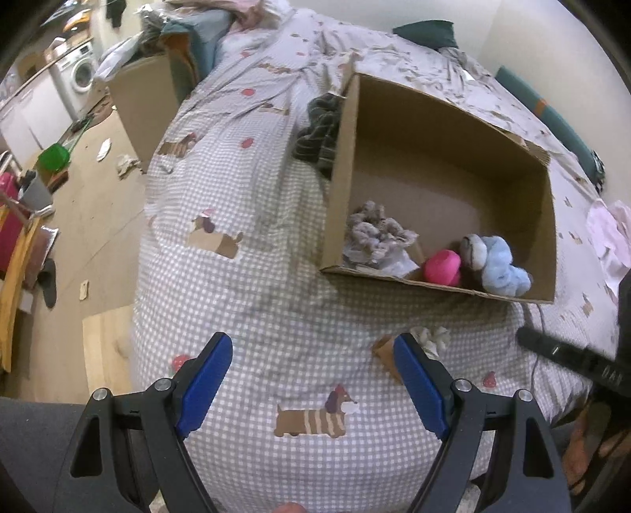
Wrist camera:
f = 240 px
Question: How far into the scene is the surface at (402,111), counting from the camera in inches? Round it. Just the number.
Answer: 8

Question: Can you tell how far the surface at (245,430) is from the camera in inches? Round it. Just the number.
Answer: 7

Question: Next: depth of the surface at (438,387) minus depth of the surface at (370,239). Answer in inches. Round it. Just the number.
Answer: -6

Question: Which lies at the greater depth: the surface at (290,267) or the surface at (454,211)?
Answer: surface at (454,211)

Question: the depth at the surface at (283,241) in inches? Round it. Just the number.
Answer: 10

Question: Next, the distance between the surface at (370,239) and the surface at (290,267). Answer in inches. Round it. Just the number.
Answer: 3

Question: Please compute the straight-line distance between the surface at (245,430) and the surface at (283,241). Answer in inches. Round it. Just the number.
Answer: 7

